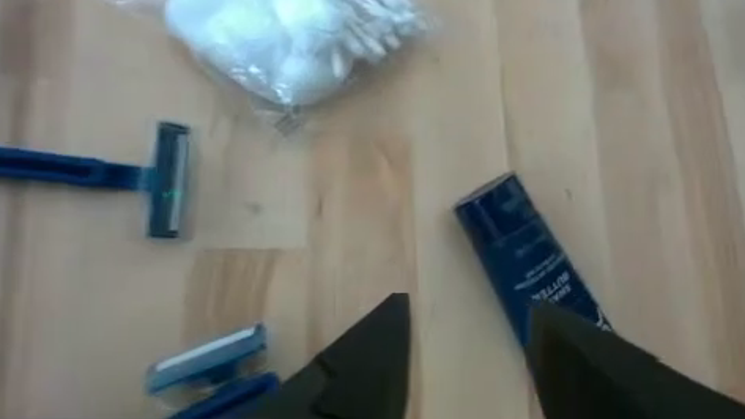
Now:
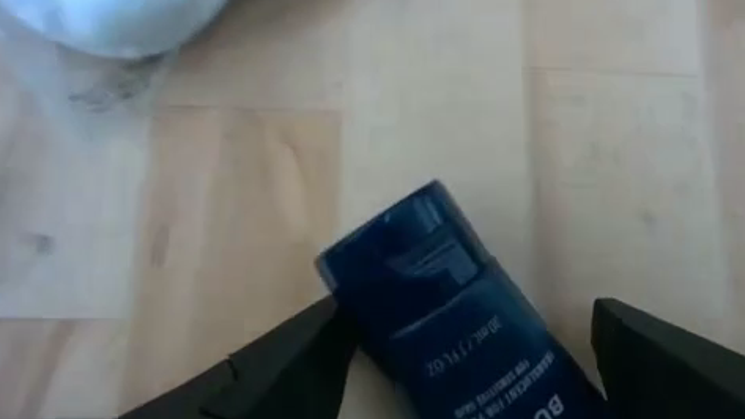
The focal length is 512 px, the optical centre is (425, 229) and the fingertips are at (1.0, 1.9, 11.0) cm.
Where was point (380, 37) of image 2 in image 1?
[428, 94]
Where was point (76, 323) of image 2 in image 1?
[278, 252]
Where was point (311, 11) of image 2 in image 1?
[387, 80]
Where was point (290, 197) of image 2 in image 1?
[387, 183]
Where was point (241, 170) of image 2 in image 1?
[360, 168]
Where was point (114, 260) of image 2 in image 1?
[296, 217]
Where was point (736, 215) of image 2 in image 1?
[610, 191]
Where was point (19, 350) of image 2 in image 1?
[249, 267]
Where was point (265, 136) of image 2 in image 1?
[371, 149]
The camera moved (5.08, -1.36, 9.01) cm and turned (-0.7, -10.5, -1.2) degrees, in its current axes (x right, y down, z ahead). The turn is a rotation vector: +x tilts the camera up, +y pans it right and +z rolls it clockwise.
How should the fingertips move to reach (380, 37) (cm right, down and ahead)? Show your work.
Match in image 1: (428, 94)
Lens distortion: small
Corrected for the turn = (428, 94) rotated by (0.7, 10.5, 1.2) degrees = (526, 86)
Shift in x = 526 − 380 = 146 px
Pixels from centre = 526 − 425 = 101 px
Depth = (focal length × move right − pixels from centre × move ahead) ÷ shift = (512 × 5.08 − 101 × 9.01) ÷ 146 = (2600.96 − 910.01) ÷ 146 = 1690.95 ÷ 146 = 11.6 cm
Right of the camera = (x − centre x) × depth ÷ focal length = (380 − 425) × 11.6 ÷ 512 = -1.0 cm
Down from the camera = (y − centre y) × depth ÷ focal length = (37 − 229) × 11.6 ÷ 512 = -4.3 cm
Offset = (right, down, depth) − fingertips = (-1.0, -4.3, 11.6) − (1.0, 1.9, 11.0) = (-2.0, -6.2, 0.6) cm
Would the fingertips close on that exact spot? no
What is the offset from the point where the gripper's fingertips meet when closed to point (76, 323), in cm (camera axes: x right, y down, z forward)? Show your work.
Match in image 1: (278, 252)
Lens distortion: small
Corrected for the turn = (278, 252) rotated by (0.7, 10.5, 1.2) degrees = (375, 243)
Shift in x = 375 − 76 = 299 px
Pixels from centre = 375 − 425 = -50 px
Depth = (focal length × move right − pixels from centre × move ahead) ÷ shift = (512 × 5.08 − (-50) × 9.01) ÷ 299 = (2600.96 − (-450.5)) ÷ 299 = 3051.46 ÷ 299 = 10.2 cm
Right of the camera = (x − centre x) × depth ÷ focal length = (76 − 425) × 10.2 ÷ 512 = -7.0 cm
Down from the camera = (y − centre y) × depth ÷ focal length = (323 − 229) × 10.2 ÷ 512 = 1.9 cm
Offset = (right, down, depth) − fingertips = (-7.0, 1.9, 10.2) − (1.0, 1.9, 11.0) = (-8.0, 0.0, -0.8) cm
Would the fingertips close on that exact spot? no
